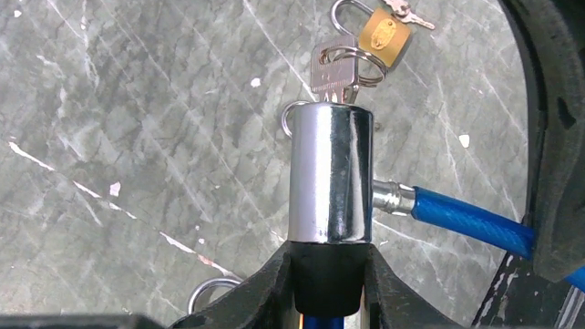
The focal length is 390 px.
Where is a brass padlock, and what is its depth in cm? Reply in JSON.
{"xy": [384, 35], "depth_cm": 28.3}
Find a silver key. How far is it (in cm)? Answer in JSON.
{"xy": [336, 86], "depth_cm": 11.7}
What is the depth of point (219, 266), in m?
0.251
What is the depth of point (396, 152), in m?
0.289
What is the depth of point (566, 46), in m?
0.084
